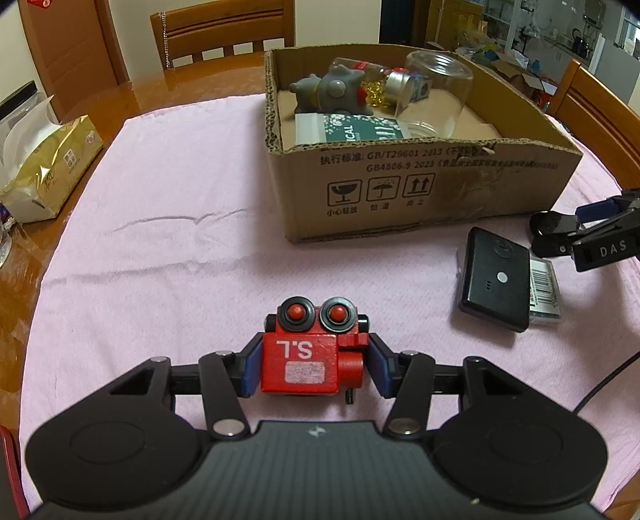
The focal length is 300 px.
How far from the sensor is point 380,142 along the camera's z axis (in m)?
0.141

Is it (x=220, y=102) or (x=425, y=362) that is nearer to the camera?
(x=425, y=362)

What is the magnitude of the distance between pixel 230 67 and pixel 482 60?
327.6cm

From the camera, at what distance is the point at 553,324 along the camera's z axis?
0.161m

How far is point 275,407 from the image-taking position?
5.65 inches

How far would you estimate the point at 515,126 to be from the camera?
23.1 centimetres

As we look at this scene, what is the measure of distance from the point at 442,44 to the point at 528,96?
123.1 centimetres

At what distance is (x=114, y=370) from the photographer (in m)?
0.148

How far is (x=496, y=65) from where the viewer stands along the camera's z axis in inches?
80.91

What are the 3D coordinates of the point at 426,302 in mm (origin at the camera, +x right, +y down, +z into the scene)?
(68, 21, 176)

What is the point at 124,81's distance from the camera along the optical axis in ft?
4.683

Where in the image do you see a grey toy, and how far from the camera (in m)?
[332, 94], 0.227 m

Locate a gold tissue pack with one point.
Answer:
(48, 168)

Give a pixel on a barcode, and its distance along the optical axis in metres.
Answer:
(545,290), 0.167 metres

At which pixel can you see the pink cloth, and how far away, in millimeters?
[168,239], 204 millimeters

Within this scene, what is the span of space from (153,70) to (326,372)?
7.588 ft

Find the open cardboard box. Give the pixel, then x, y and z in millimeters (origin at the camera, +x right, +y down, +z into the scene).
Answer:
(419,192), at (64, -48, 175)

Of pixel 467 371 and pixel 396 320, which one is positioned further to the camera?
pixel 396 320

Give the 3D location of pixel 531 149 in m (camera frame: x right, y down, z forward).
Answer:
(0.145, -0.080, 0.150)

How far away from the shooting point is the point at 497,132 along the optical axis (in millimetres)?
259

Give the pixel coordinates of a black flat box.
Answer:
[493,279]

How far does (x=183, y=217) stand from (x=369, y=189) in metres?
0.144

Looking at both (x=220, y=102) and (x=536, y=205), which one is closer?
(x=536, y=205)
